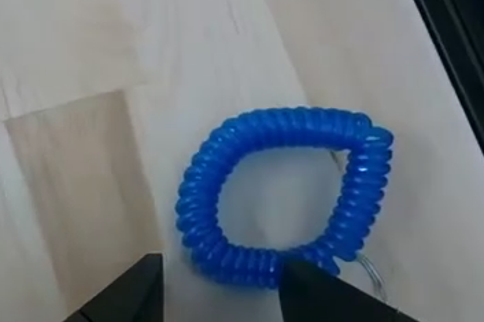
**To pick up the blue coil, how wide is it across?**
roughly 5.1 cm

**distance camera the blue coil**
roughly 11.3 cm

